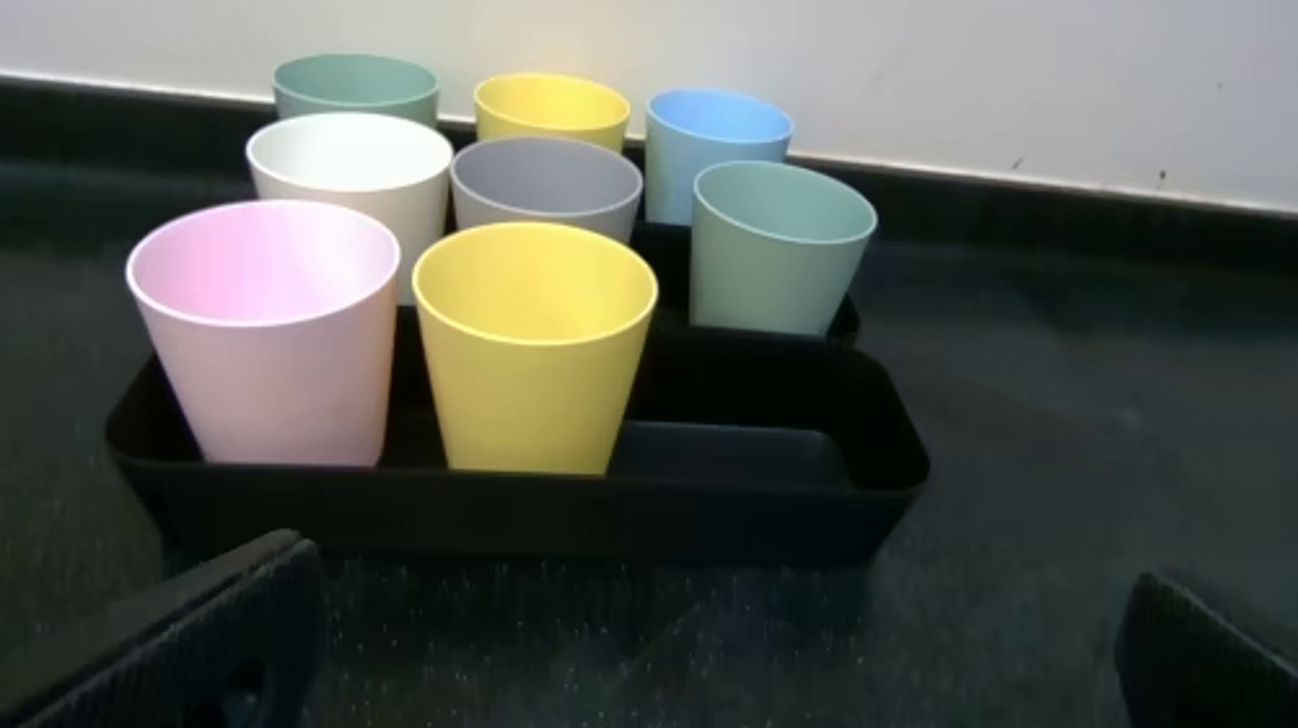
Operator: What's the grasp width for the yellow cup @ (532, 288)?
Options: 6.6 centimeters | 24.3 centimeters | 12.6 centimeters
Robot: 6.6 centimeters
Operator: Can you measure the white cup @ (361, 161) to the tray @ (724, 506)?
Options: 22.0 centimeters | 47.6 centimeters
Robot: 22.0 centimeters
